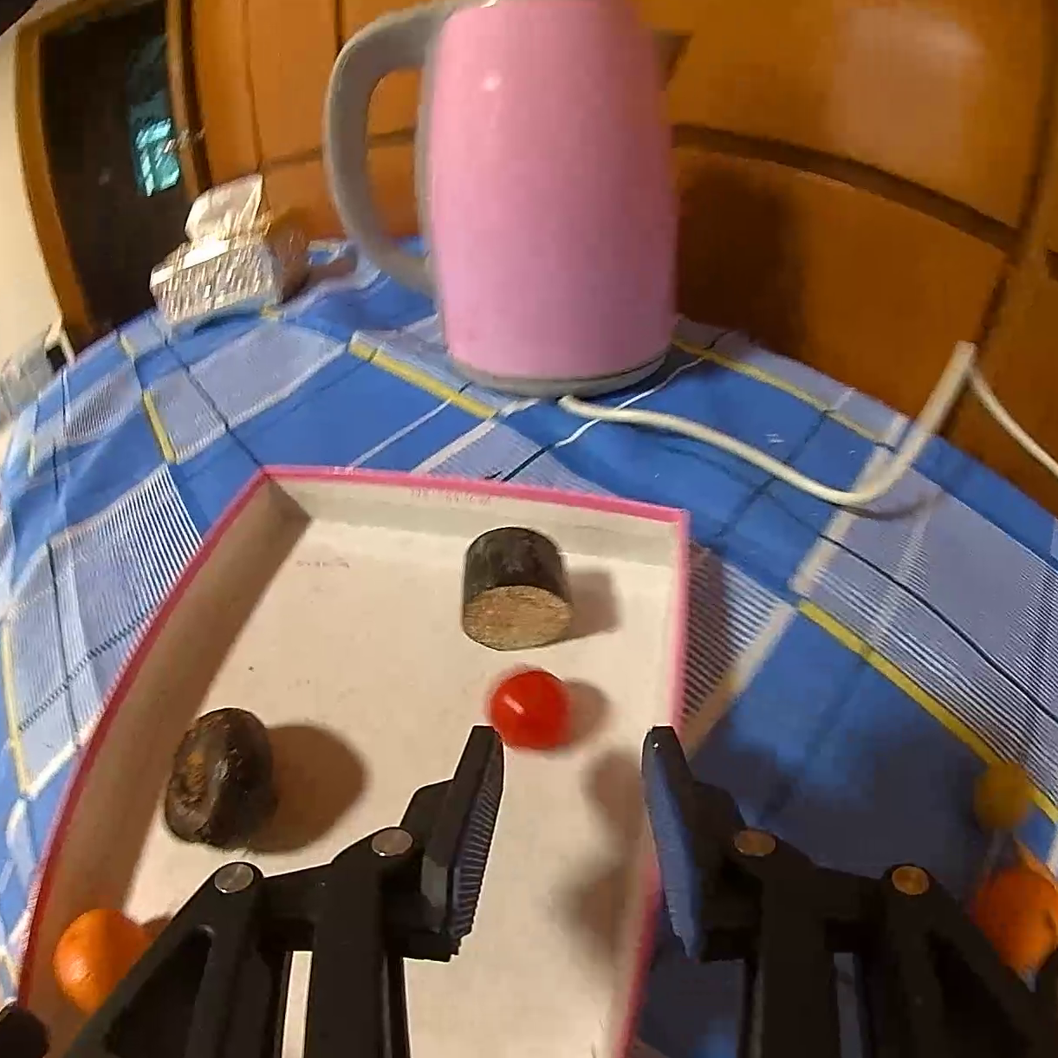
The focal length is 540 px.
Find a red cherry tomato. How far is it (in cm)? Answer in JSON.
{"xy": [530, 709], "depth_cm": 15.2}
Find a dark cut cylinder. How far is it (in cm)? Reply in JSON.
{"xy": [515, 596], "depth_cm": 16.5}
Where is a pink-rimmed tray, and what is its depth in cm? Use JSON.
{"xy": [444, 495], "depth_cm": 20.3}
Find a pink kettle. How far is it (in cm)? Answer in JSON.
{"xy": [548, 195], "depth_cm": 20.2}
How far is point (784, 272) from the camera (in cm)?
31.3
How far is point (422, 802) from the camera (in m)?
0.093
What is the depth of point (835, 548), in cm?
22.3
